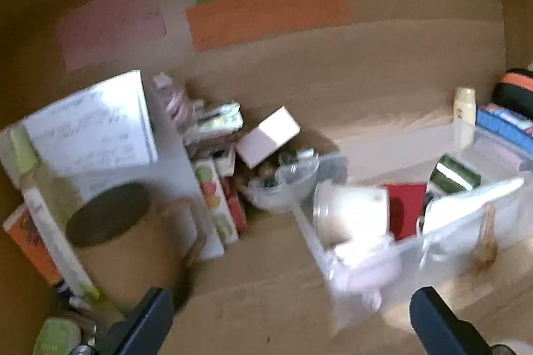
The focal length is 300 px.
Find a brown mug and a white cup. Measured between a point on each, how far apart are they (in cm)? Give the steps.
Brown mug: at (121, 240), depth ≈ 20.3 cm
White cup: at (347, 211), depth ≈ 25.8 cm
Offset in the image plane ≈ 18.2 cm
Depth offset = 25.8 − 20.3 = 5.5 cm
Distance = √(offset in the image plane² + depth offset²) = √(18.2² + 5.5²) = 19.0 cm
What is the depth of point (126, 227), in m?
0.207
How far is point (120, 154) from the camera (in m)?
0.205
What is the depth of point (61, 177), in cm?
23.4
